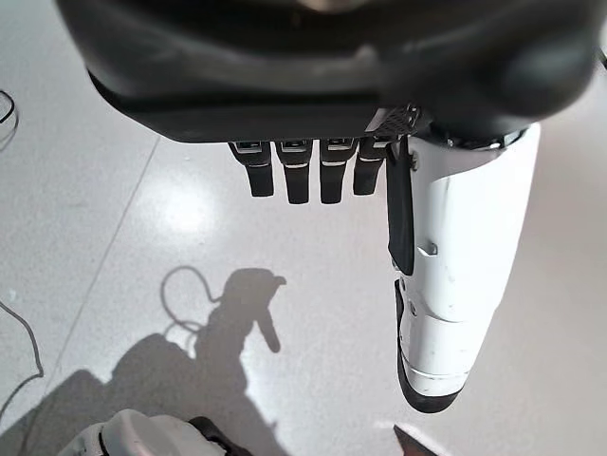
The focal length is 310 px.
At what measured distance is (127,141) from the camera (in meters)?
0.65

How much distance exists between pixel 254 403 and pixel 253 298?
17.4 centimetres

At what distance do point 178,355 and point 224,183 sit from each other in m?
0.34

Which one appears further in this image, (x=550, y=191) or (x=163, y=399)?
(x=550, y=191)

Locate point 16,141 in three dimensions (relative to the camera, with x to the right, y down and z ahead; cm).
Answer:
(-58.0, -16.2, 60.5)

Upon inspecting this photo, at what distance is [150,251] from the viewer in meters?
0.58

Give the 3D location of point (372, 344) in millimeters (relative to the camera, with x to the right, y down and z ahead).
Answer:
(117, 234, 598)

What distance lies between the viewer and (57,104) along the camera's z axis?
0.65m

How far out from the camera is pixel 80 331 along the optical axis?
516mm

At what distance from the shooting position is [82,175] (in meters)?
0.60

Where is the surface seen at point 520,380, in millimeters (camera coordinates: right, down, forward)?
(426, 321, 631)

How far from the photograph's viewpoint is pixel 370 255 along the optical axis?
25.72 inches

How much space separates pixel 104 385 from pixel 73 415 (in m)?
0.06

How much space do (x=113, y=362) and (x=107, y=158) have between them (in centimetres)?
38.9

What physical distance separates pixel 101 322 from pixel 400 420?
0.55 m

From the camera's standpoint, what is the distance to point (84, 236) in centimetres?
56.8

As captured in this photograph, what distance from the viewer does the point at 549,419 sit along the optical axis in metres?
0.62

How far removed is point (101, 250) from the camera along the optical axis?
56.6 cm

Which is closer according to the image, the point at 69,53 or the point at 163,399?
the point at 163,399

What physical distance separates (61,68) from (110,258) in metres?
0.46
